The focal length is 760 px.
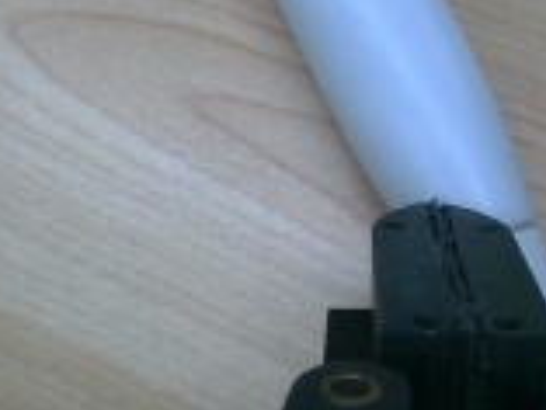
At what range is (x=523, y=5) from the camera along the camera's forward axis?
0.437ft

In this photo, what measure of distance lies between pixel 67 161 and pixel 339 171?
4.7cm

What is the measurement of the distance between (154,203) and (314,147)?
0.029 meters

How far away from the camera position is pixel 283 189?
0.129 m

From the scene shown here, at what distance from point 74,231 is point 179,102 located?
2.9cm

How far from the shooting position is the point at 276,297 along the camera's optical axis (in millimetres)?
124

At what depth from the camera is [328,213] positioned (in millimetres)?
127

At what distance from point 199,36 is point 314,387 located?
86mm

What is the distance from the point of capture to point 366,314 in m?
0.092

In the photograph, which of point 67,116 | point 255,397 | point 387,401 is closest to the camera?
point 387,401

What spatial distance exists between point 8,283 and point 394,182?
2.64 inches

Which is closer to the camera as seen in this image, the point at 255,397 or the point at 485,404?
the point at 485,404

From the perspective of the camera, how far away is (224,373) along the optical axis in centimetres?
12.1

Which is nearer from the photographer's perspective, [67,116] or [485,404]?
[485,404]

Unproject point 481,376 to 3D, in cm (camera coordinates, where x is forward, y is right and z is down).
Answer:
(7.4, 2.1, 1.7)

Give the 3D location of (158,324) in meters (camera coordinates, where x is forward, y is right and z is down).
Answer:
(0.126, -0.018, 0.019)

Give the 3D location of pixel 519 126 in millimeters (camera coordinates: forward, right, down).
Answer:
(126, 43, -14)

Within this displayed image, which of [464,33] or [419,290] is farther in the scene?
[464,33]

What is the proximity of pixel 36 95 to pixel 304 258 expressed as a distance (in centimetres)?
5.8

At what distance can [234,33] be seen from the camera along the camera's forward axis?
14.1cm

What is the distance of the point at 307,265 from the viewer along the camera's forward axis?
125 mm

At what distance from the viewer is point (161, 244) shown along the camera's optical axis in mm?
130

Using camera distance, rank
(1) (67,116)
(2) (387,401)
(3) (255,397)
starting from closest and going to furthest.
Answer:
(2) (387,401)
(3) (255,397)
(1) (67,116)
